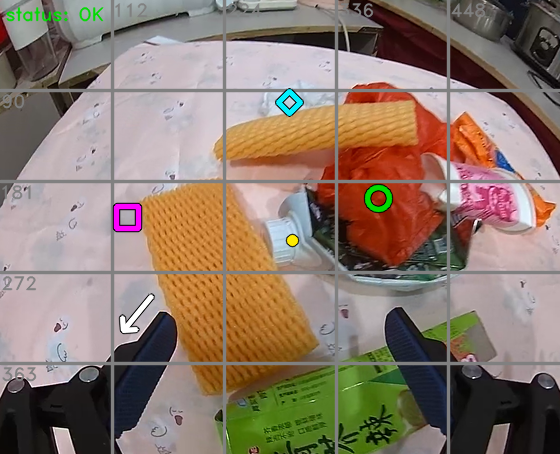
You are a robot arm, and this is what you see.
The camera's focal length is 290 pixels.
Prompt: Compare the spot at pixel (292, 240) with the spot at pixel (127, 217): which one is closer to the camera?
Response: The nearer one is the spot at pixel (292, 240).

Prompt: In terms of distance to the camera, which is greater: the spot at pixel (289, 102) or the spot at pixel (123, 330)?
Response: The spot at pixel (289, 102).

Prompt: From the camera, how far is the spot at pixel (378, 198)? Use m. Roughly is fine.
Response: 0.14 m or so.

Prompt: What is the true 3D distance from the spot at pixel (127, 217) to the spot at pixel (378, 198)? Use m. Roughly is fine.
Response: About 0.17 m.

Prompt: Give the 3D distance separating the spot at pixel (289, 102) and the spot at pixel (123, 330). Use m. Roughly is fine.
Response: They're about 0.24 m apart.

